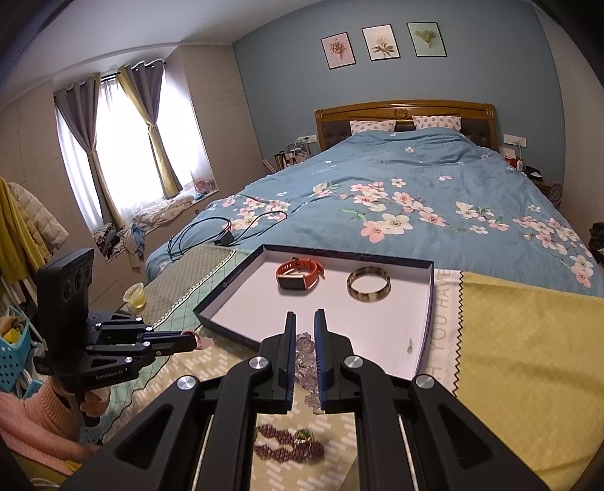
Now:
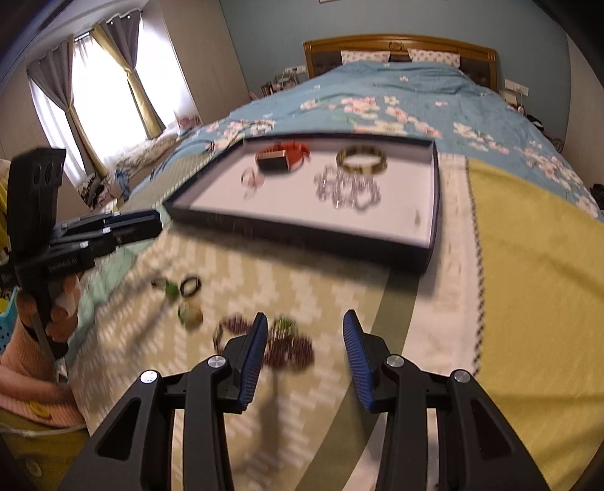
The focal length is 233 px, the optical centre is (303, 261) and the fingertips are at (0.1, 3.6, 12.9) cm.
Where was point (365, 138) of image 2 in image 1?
[372, 259]
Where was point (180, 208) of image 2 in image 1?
[210, 319]
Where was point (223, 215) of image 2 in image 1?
[253, 341]
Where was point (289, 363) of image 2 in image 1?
[307, 458]
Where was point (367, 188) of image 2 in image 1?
[372, 315]
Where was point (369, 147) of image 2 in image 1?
[376, 268]
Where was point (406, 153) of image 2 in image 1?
[408, 272]
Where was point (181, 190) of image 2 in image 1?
[209, 299]
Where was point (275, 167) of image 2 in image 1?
[294, 287]
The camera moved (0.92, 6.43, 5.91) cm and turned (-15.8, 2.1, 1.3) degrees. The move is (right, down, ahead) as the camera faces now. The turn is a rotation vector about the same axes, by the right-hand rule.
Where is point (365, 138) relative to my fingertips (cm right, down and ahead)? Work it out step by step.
Same point in image 1: (372, 259)
Lens distortion: too large to triangulate
Depth ~ 26.6 cm
Right of the camera ~ 8.1 cm
Down from the camera ~ -16.2 cm
Offset = (right, down, depth) - fingertips = (8.1, -16.2, 26.6) - (0.1, 3.6, 12.9) = (8.0, -19.8, 13.7) cm
Is that point where the fingertips would close? no
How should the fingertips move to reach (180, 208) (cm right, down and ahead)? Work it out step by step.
Same point in image 1: (210, 319)
Lens distortion: too large to triangulate
Depth ~ 23.3 cm
Right of the camera ~ -14.0 cm
Down from the camera ~ -6.1 cm
Offset = (right, down, depth) - fingertips = (-14.0, -6.1, 23.3) - (0.1, 3.6, 12.9) = (-14.1, -9.7, 10.4) cm
Is that point where the fingertips would close? no
